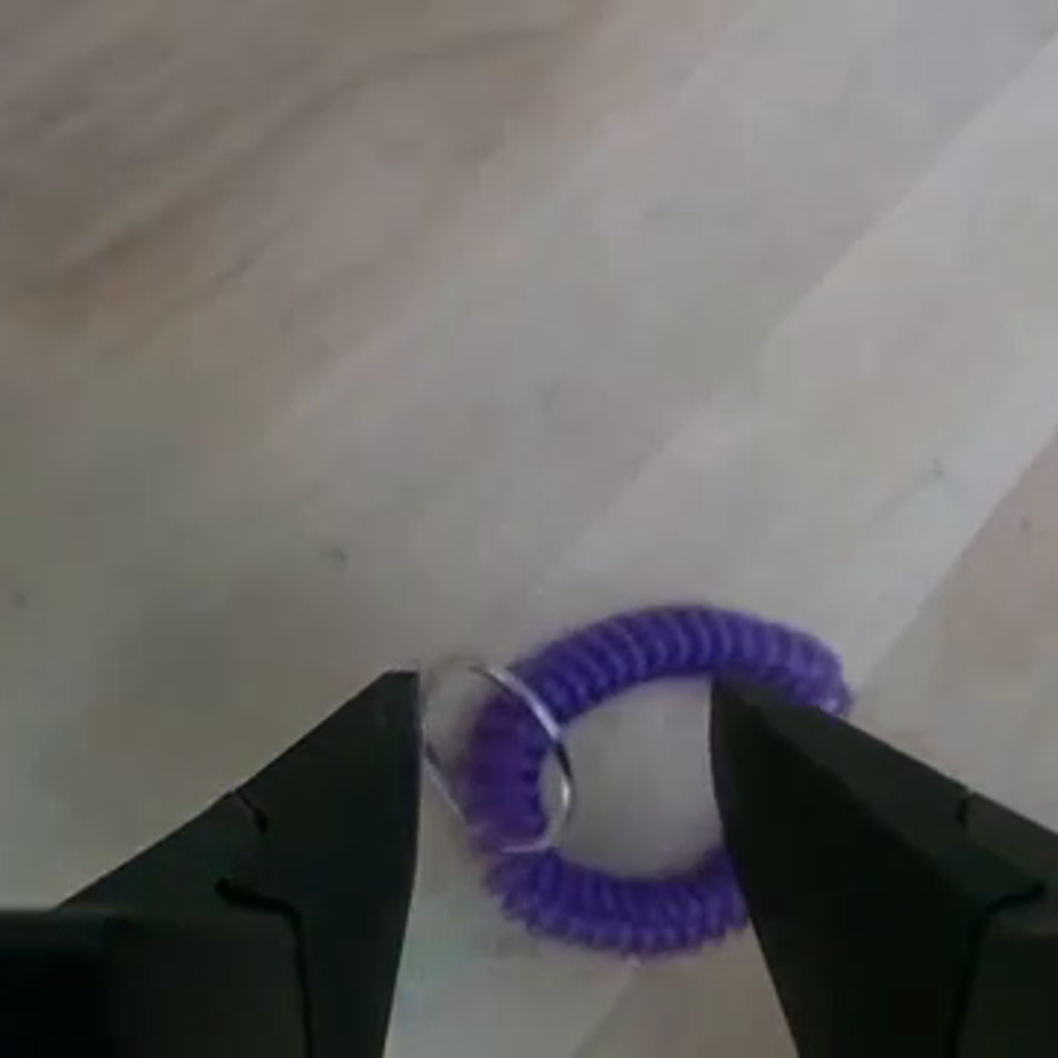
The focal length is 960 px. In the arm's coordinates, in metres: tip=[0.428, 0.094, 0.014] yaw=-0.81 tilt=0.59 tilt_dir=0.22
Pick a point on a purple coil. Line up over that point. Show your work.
Purple coil: at (659, 777)
Where the gripper would land: (516, 701)
Offset right in the picture ≈ 0.021 m
Offset up in the picture ≈ -0.010 m
Picture right, in the arm's axes = (cos(yaw), sin(yaw)) = (cos(-0.81), sin(-0.81)) = (0.689, -0.724)
Picture up, in the arm's axes = (-sin(yaw), cos(yaw)) = (0.724, 0.689)
Move = offset right × picture right + offset up × picture up = 0.021 × (0.689, -0.724) + (-0.010) × (0.724, 0.689) = (0.007, -0.022) m
New position = tip + move = (0.428, 0.094) + (0.007, -0.022) = (0.435, 0.072) m
Length of the move = √(0.007² + (-0.022)²) = 0.023 m
Already lined up (within 0.02 m)? 0.023 ≥ 0.02, so no
